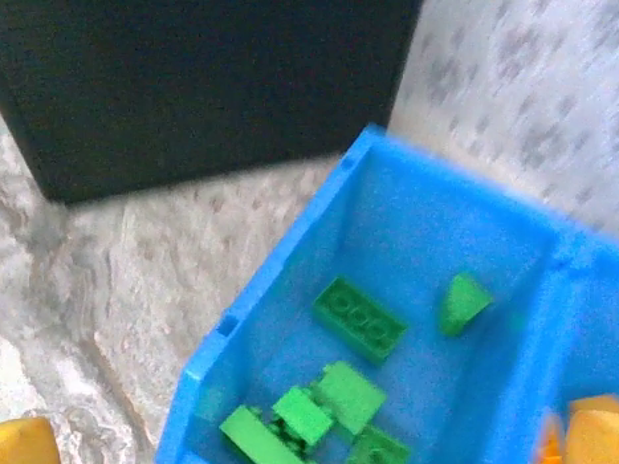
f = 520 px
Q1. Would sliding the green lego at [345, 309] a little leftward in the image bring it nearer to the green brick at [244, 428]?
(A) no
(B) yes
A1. B

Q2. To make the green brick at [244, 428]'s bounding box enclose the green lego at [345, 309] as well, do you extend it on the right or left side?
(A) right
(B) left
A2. A

